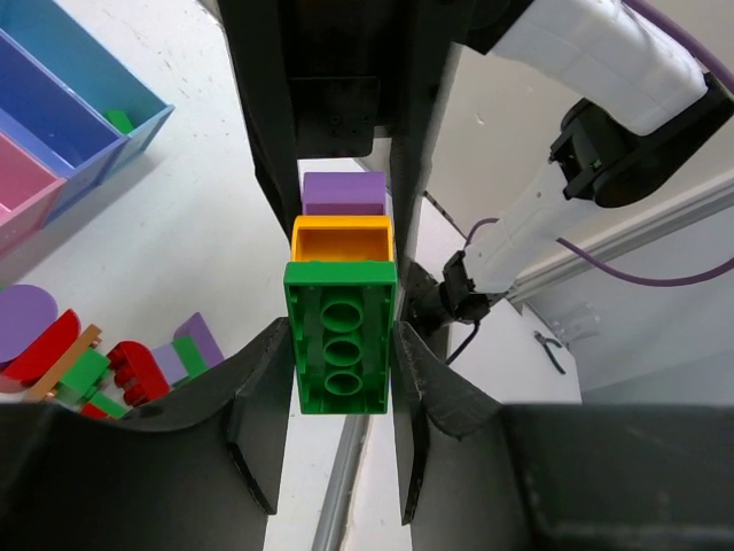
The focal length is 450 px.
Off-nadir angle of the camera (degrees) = 55
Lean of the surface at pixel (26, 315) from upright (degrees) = 89
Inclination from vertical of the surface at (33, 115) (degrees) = 1
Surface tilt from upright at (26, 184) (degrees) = 2
